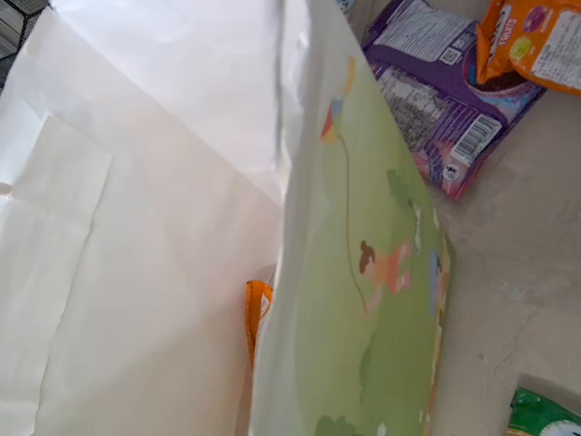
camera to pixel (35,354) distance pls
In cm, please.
Somewhere near 16.5 centimetres.
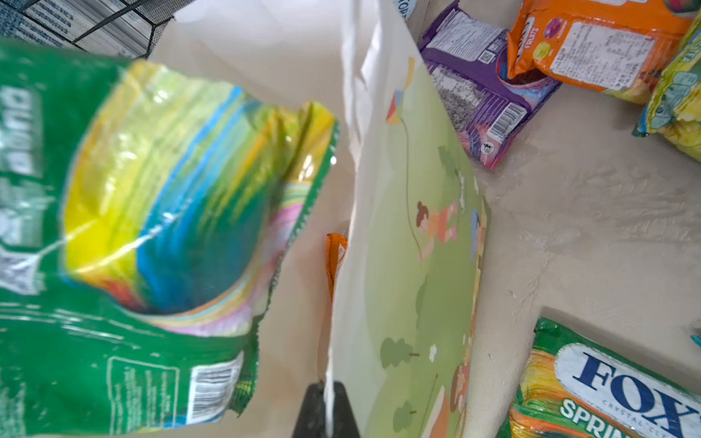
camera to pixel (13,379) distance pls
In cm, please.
Somewhere near 8.5 centimetres.
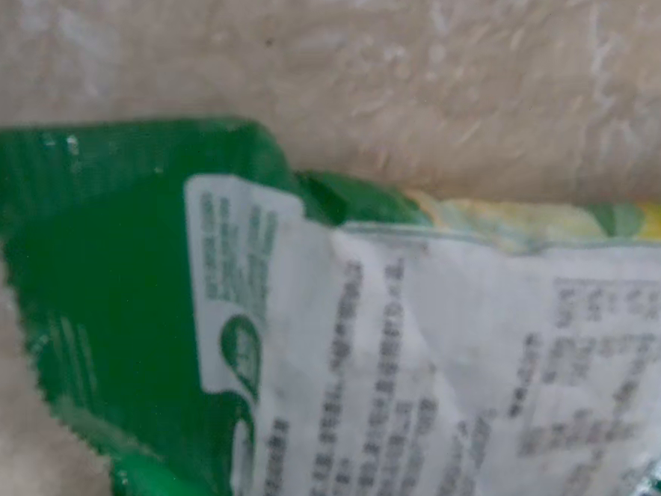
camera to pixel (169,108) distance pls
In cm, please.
Somewhere near 6.9 centimetres.
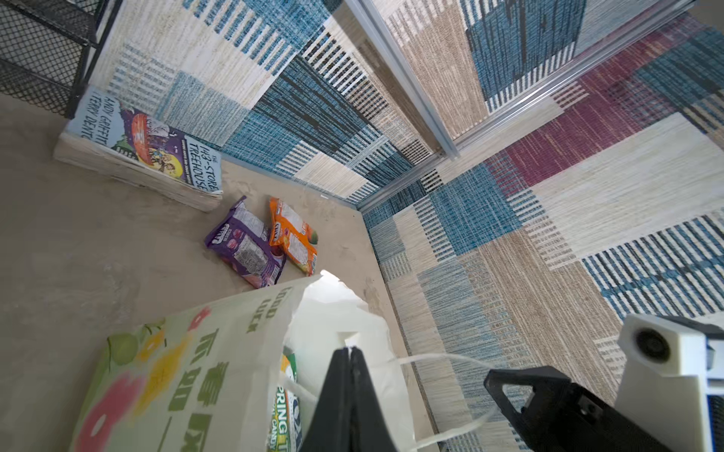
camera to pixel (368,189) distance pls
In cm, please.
Somewhere near 93.1 centimetres.
